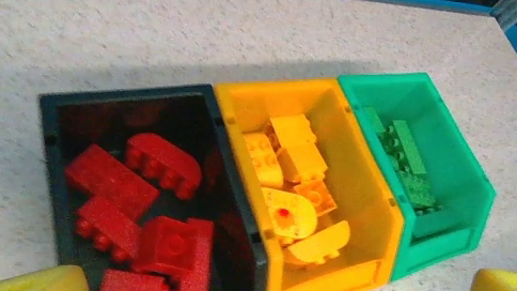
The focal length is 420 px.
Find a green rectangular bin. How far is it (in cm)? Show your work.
Pixel: (391, 80)
Edges: (400, 73), (449, 257)
Span in the image = √((449 - 400)² + (257 - 73)²) = 190 px
Real span ≈ 18.2 cm
Depth = focal length · real span / span in the image = 420 · 18.2 / 190 = 40.2 cm
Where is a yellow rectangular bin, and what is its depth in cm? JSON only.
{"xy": [277, 88], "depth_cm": 34.7}
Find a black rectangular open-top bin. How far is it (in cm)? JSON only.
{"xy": [132, 93], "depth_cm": 28.9}
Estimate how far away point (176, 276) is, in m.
0.287
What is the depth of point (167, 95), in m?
0.300
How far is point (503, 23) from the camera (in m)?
0.765
